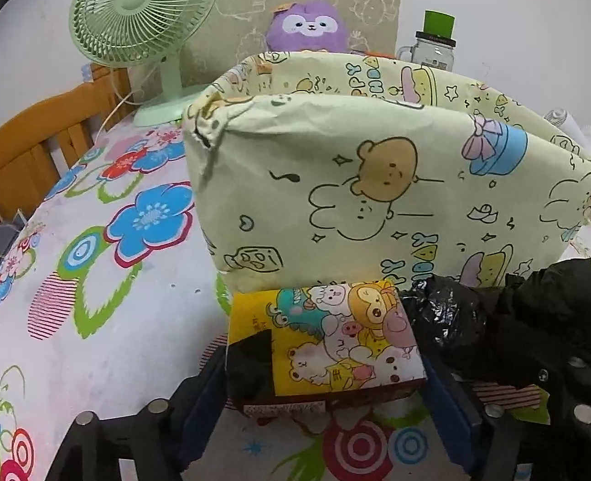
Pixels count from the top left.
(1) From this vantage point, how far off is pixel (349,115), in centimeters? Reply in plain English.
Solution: The range from the camera to pixel (349,115) is 6.9 centimeters.
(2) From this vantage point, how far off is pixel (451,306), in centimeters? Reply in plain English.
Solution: The range from the camera to pixel (451,306) is 10.8 centimeters.
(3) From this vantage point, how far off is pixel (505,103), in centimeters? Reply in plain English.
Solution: The range from the camera to pixel (505,103) is 15.0 centimeters.
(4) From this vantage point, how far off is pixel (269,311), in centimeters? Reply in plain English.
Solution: The range from the camera to pixel (269,311) is 10.9 centimeters.
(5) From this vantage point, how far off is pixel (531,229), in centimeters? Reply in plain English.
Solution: The range from the camera to pixel (531,229) is 9.8 centimeters.
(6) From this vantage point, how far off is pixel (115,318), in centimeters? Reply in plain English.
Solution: The range from the camera to pixel (115,318) is 13.6 centimeters.
